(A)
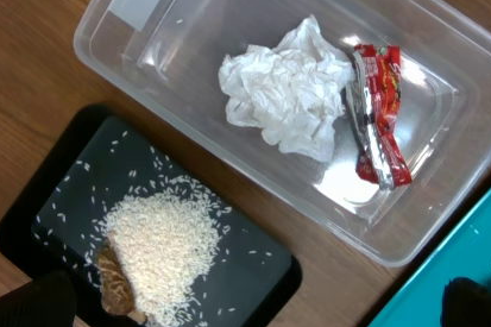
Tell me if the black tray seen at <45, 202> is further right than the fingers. no
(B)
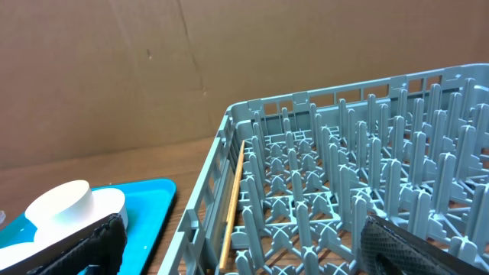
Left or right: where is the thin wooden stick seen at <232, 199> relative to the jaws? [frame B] Pretty sure it's left.
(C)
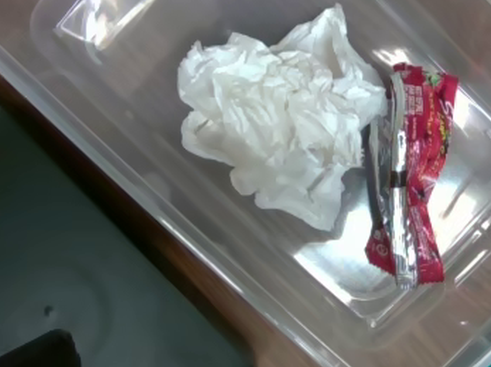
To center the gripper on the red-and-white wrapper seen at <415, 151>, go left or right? Right, no doubt.
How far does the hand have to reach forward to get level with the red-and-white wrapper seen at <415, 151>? About 7.5in along the axis.
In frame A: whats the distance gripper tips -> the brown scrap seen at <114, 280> Close to 13.9in.
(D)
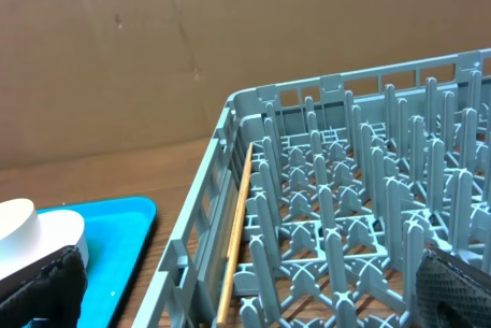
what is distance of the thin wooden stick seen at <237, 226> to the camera It's 14.1in away.
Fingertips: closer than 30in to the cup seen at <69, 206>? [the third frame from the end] yes
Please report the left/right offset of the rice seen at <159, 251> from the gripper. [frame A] Should be 4.3in to the left.
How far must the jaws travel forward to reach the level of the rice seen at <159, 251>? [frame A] The rice seen at <159, 251> is 9.9in ahead.
